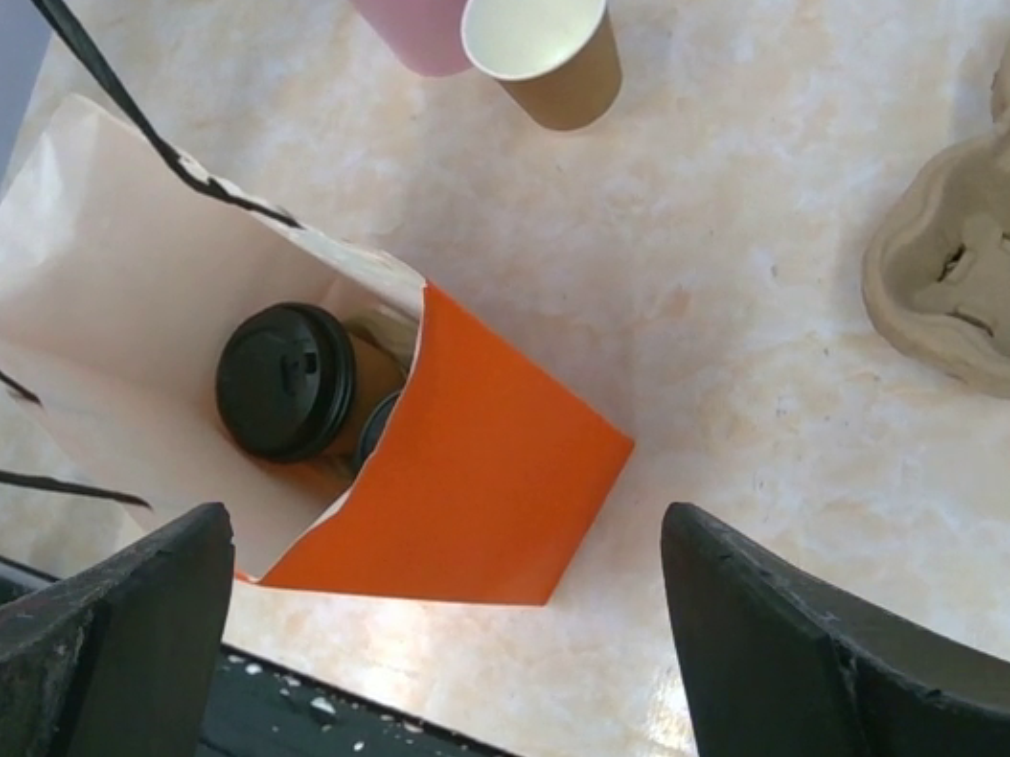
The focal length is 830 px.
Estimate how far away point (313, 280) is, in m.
0.501
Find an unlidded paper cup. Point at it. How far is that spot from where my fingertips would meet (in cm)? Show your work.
Where the fingertips would meet: at (446, 517), depth: about 14.9 cm
Unlidded paper cup: at (537, 33), depth: about 49.2 cm
Forward = object depth - fingertip depth = 49.2 - 14.9 = 34.3 cm
Right of the fingertips: about 4.5 cm
Down from the fingertips: about -24.0 cm
Total distance = sqrt(forward^2 + right^2 + down^2) = sqrt(34.3^2 + 4.5^2 + (-24.0)^2) = 42.1 cm
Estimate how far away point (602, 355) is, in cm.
50.8
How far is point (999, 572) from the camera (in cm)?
39.9
